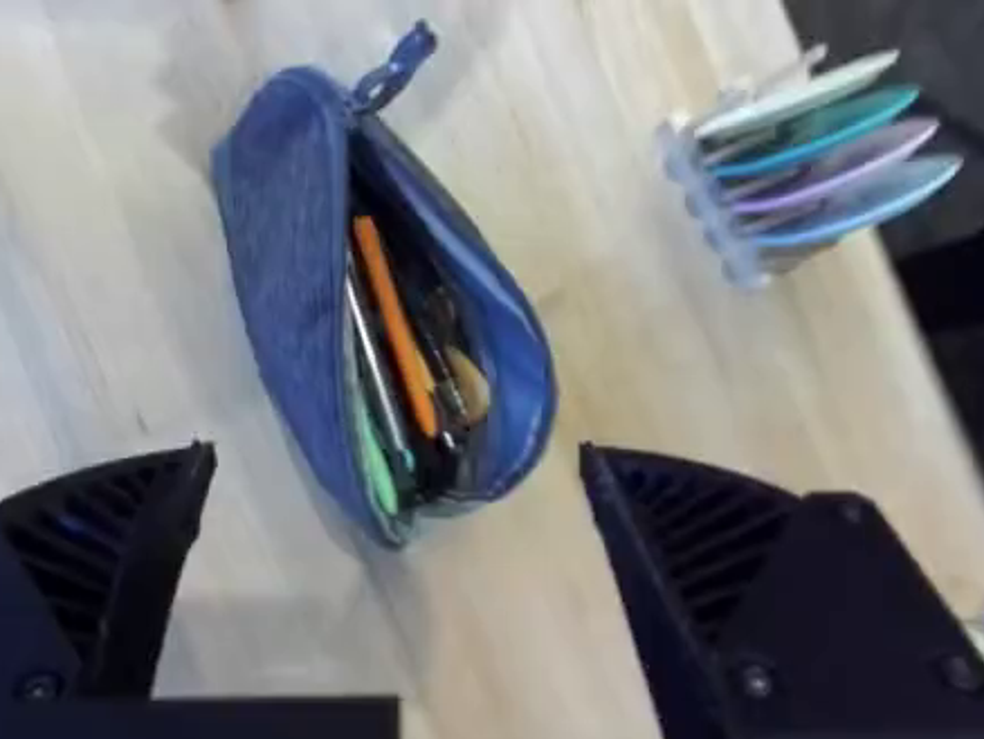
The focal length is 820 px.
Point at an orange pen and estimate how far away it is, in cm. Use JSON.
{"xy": [416, 378], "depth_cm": 40.9}
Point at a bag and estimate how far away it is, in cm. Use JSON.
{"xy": [392, 324], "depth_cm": 40.8}
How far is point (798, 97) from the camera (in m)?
0.458
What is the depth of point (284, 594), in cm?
41.1
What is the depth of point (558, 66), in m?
0.519
